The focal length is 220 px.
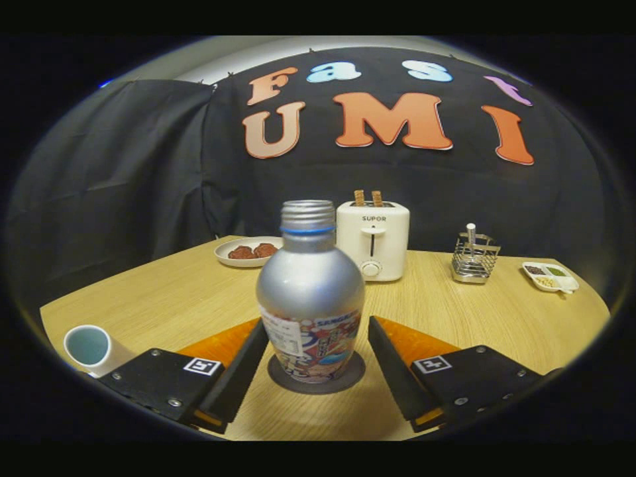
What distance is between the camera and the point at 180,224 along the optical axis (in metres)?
0.78

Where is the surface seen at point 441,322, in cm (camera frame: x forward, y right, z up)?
(25.6, 18.2, -13.8)

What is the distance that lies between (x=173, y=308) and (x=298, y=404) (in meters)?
0.29

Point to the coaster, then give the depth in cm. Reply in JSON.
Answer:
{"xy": [316, 384], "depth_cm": 15.1}

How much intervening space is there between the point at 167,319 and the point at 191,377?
0.953ft

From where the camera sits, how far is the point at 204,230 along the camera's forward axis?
88.5 centimetres

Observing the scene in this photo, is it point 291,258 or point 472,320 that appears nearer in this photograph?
point 291,258

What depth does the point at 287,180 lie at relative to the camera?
2.539 ft

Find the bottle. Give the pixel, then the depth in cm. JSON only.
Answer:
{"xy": [311, 295], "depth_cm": 10.6}

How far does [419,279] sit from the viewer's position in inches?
15.75

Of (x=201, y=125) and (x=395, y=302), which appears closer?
(x=395, y=302)

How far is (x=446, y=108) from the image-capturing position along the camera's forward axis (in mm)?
465

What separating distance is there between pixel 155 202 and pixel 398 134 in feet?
3.05

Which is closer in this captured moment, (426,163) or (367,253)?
(367,253)

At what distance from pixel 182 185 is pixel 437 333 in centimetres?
101.5

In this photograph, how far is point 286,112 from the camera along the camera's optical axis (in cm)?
67.7

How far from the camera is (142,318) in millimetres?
247

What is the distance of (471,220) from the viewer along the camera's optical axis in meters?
0.56

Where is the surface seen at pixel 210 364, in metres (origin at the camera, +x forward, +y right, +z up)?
(0.073, -0.049, -0.065)
